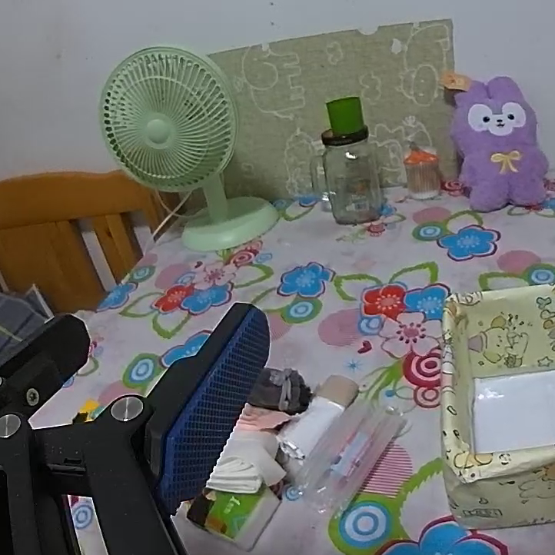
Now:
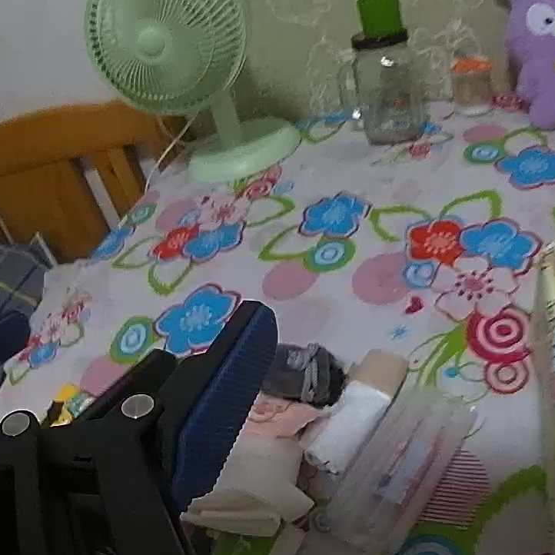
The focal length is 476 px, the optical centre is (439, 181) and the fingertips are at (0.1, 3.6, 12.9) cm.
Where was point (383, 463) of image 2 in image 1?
[334, 448]
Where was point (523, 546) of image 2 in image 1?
[434, 510]
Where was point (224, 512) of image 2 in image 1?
[223, 474]
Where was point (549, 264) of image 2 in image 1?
[447, 309]
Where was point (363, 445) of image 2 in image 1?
[322, 438]
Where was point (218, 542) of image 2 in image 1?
[216, 501]
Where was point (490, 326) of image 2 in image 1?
[421, 362]
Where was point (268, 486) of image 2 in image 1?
[255, 458]
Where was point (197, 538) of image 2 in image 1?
[196, 505]
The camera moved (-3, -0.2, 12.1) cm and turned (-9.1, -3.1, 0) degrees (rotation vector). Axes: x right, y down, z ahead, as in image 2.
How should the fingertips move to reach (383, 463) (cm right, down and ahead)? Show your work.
Same point in image 1: (334, 448)
Lens distortion: too large to triangulate
Depth ≈ 22.7 cm
Right of the camera ≈ -3.1 cm
Down from the camera ≈ 15.5 cm
Offset = (right, down, depth) - fingertips = (-3.1, 15.5, 22.7) - (0.1, 3.6, 12.9) = (-3.2, 11.9, 9.8) cm
If I closed now, would that point be between the fingertips? no
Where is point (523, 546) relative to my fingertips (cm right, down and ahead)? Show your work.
Same point in image 1: (434, 510)
Lens distortion: too large to triangulate
Depth ≈ 18.6 cm
Right of the camera ≈ 4.3 cm
Down from the camera ≈ 18.6 cm
Offset = (right, down, depth) - fingertips = (4.3, 18.6, 18.6) - (0.1, 3.6, 12.9) = (4.2, 15.0, 5.7) cm
If I closed now, would that point be between the fingertips? no
